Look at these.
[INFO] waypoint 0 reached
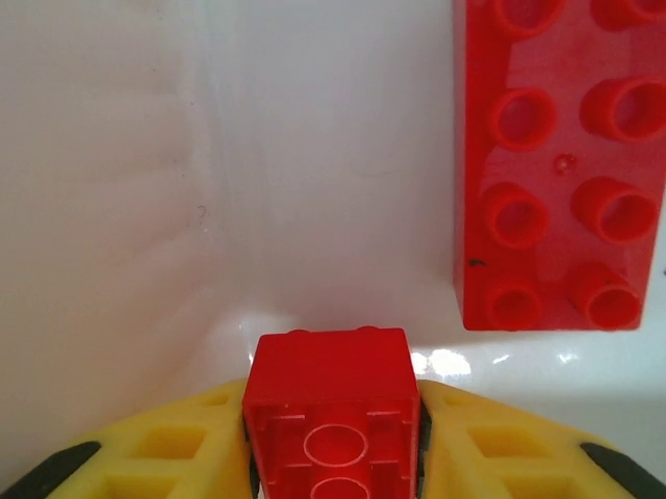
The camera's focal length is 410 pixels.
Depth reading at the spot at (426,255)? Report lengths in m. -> Approx. 0.097 metres.
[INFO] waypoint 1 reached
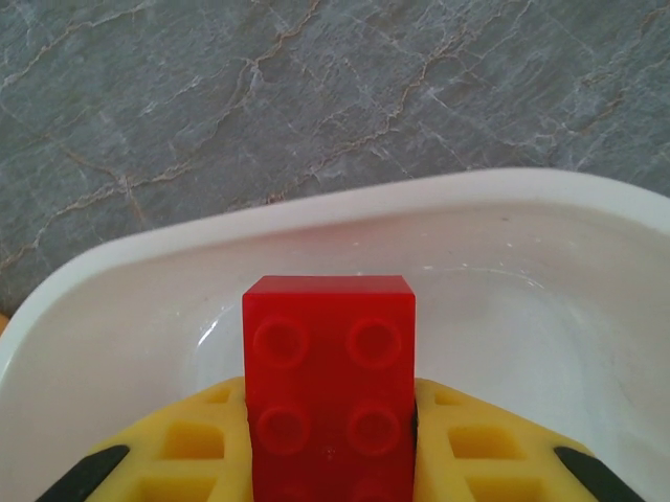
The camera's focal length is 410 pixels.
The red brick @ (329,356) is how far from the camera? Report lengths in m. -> Approx. 0.074 metres.
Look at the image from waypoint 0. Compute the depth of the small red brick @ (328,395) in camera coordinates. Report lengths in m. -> Approx. 0.077 metres.
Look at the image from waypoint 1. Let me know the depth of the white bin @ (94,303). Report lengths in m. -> Approx. 0.092 metres.
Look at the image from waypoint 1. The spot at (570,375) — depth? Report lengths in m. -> Approx. 0.114 metres.
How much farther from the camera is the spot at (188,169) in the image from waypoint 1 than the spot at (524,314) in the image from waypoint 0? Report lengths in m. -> 0.077 metres.
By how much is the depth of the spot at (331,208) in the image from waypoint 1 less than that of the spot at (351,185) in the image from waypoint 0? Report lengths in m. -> 0.020 metres.
